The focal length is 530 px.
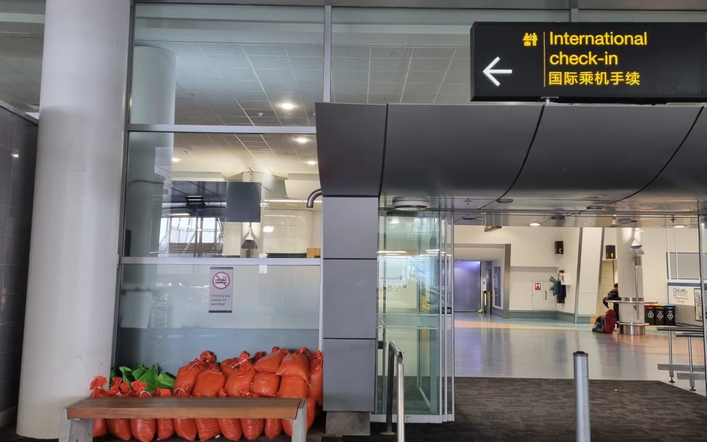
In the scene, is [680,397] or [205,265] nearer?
[205,265]

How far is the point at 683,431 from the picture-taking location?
575 centimetres

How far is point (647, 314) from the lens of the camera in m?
18.2

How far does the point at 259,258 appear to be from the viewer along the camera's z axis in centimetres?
612

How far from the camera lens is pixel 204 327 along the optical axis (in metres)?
6.11

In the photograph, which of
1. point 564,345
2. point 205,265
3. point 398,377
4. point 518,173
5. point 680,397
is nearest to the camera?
point 398,377

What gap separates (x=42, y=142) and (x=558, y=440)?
5883 millimetres

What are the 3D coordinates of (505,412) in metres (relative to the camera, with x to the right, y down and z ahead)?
(1.83, 2.31, 6.44)

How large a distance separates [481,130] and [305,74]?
9.13 ft

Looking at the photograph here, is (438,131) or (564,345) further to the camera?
(564,345)

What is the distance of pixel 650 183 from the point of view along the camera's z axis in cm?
512

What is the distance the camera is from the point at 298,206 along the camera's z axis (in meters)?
6.30

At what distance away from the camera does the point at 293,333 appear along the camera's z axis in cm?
611

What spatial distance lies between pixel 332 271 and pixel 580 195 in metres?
2.64

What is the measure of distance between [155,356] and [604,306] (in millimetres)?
18813

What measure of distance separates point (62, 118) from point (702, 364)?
1168 centimetres

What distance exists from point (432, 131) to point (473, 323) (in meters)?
16.7

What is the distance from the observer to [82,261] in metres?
5.31

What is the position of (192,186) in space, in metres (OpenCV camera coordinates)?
(-1.87, -0.40, 6.23)

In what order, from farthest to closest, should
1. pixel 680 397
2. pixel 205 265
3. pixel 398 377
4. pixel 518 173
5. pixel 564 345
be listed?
pixel 564 345 → pixel 680 397 → pixel 205 265 → pixel 518 173 → pixel 398 377

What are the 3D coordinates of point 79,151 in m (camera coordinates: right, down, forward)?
(-2.72, -0.69, 5.31)

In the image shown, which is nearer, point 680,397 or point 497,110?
point 497,110

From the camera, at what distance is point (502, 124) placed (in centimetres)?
449
